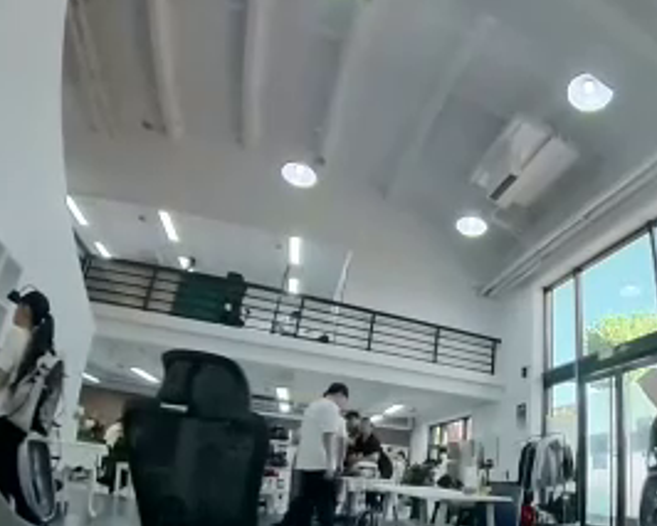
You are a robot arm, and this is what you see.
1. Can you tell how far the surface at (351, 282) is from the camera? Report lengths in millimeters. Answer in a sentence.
The surface at (351, 282) is at a depth of 7168 millimeters.
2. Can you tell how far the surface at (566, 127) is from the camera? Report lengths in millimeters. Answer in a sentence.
The surface at (566, 127) is at a depth of 4725 millimeters.
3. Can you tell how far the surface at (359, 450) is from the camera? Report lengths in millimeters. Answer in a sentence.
The surface at (359, 450) is at a depth of 4819 millimeters.
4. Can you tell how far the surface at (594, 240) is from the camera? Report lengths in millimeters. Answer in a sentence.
The surface at (594, 240) is at a depth of 4946 millimeters.
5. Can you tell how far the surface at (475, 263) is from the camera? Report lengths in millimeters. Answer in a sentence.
The surface at (475, 263) is at a depth of 7505 millimeters.
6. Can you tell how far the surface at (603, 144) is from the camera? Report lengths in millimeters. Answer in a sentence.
The surface at (603, 144) is at a depth of 4606 millimeters.
